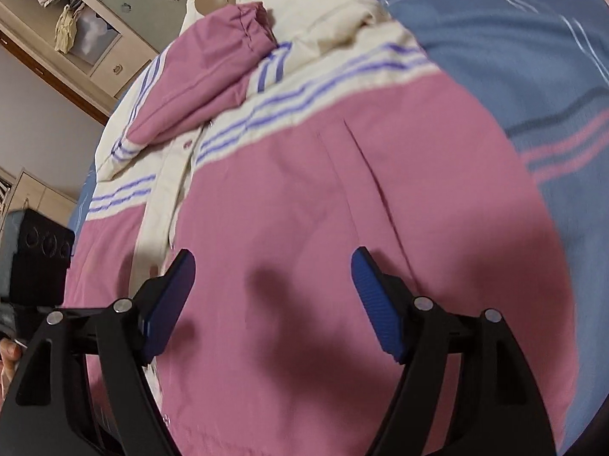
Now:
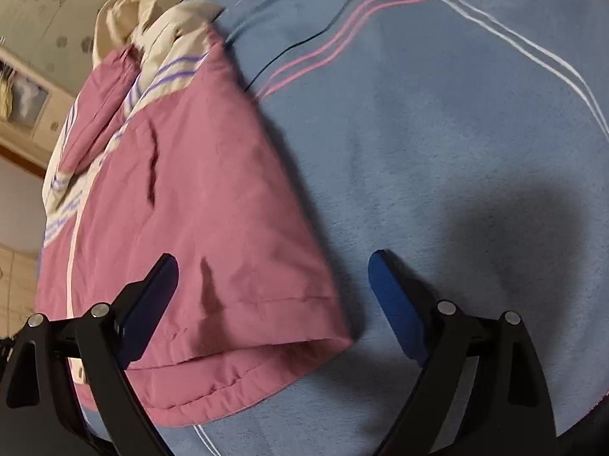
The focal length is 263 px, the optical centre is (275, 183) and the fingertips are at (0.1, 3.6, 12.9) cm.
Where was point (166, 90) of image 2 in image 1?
[368, 84]
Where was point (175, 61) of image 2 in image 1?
[378, 51]
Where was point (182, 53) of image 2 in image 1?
[385, 45]
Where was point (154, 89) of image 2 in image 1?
[347, 80]
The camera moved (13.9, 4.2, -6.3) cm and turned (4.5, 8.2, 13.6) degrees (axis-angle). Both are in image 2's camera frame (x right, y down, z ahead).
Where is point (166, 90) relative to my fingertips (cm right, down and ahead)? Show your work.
Match in image 1: (368, 84)
Lens distortion: too large to triangulate
Depth: about 26.7 cm
Right of the camera: about -12.3 cm
Down from the camera: about -10.6 cm
From the fingertips = (right, down, depth) - fingertips = (-12.3, -10.6, 26.7) - (0.1, 3.6, 12.9) = (-12.4, -14.2, 13.8) cm
Would closing now pinch that exact spot? no
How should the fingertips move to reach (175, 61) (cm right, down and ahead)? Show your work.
Match in image 1: (378, 51)
Lens distortion: too large to triangulate
Depth: about 27.3 cm
Right of the camera: about -11.9 cm
Down from the camera: about -14.7 cm
From the fingertips = (right, down, depth) - fingertips = (-11.9, -14.7, 27.3) - (0.1, 3.6, 12.9) = (-12.0, -18.3, 14.4) cm
Would closing now pinch that exact spot? no
